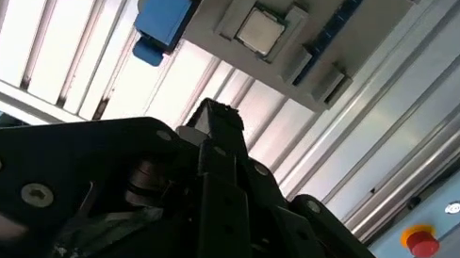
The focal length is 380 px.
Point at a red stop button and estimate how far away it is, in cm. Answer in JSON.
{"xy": [422, 244], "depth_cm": 39.7}
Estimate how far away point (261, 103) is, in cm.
38.5
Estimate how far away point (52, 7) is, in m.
0.35
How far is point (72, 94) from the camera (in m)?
0.39
